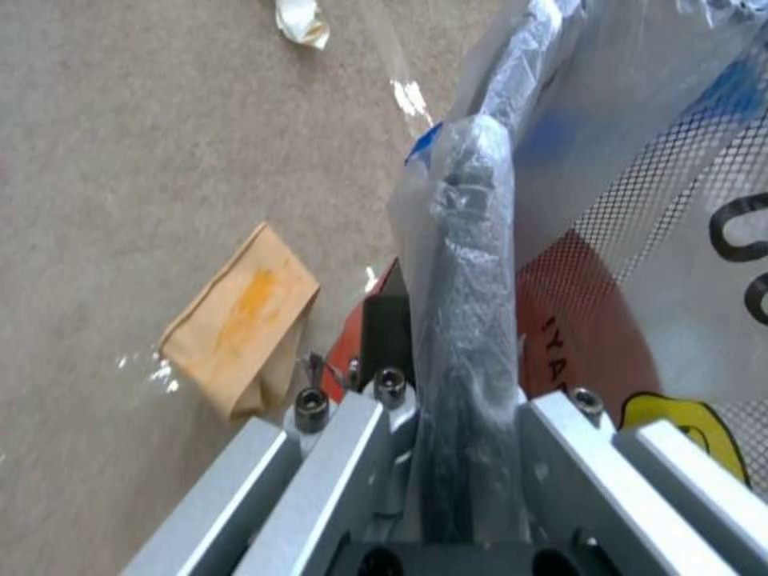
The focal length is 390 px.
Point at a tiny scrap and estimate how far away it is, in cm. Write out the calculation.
Location: (233, 341)
Opposite edges: (206, 285), (294, 363)
Apparent size = sqrt((294 - 206)^2 + (363 - 285)^2) = 118 px
True size: about 10.9 cm
Depth = focal length * true size / apparent size = 390 * 10.9 / 118 = 36.0 cm
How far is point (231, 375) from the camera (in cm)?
33.0
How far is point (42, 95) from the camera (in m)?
0.46
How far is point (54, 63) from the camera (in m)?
0.47
